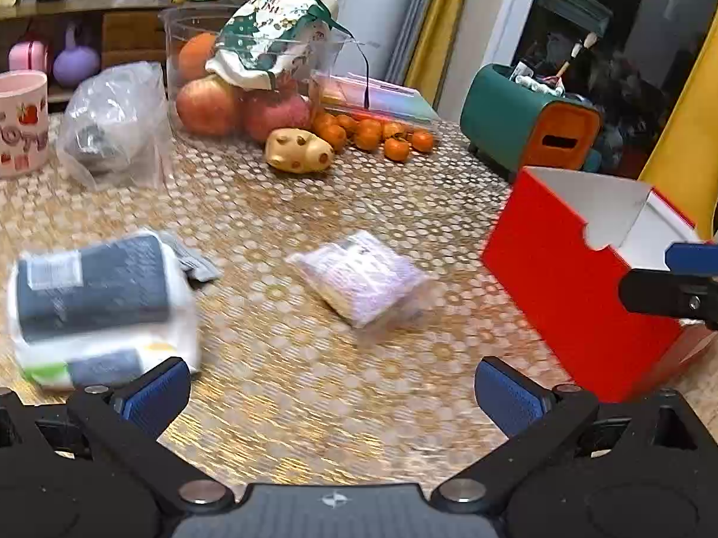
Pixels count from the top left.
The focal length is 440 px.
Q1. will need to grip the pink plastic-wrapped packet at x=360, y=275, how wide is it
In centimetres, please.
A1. About 8.2cm

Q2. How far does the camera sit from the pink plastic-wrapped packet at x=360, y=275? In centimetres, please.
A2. About 30.7cm

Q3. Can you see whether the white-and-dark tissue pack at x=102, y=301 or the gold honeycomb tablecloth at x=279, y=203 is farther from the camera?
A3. The gold honeycomb tablecloth

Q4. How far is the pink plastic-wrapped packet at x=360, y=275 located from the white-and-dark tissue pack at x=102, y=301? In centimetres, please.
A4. About 17.1cm

